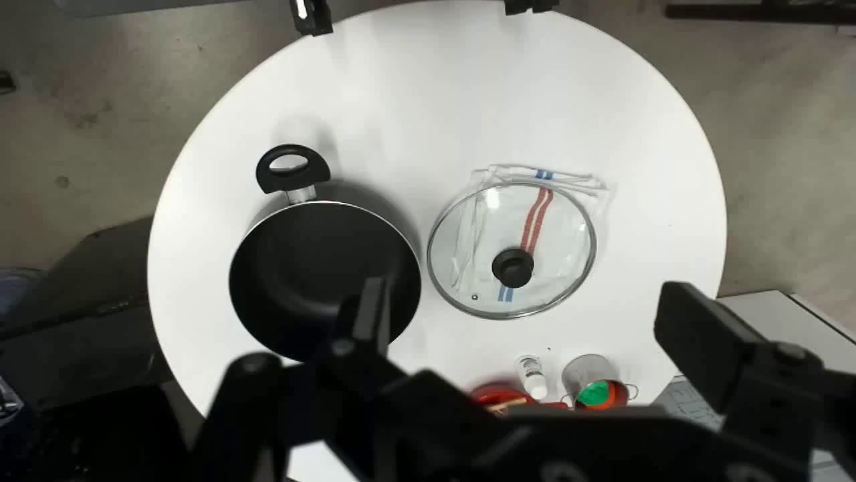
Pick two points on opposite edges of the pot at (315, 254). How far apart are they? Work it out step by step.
Real span: about 24.1 cm
Opposite edges: (244, 238), (421, 285)
Span in pixels = sqrt((421 - 244)^2 + (285 - 238)^2) = 183 px
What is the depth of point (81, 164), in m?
1.33
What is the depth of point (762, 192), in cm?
161.7
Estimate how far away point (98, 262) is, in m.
1.21
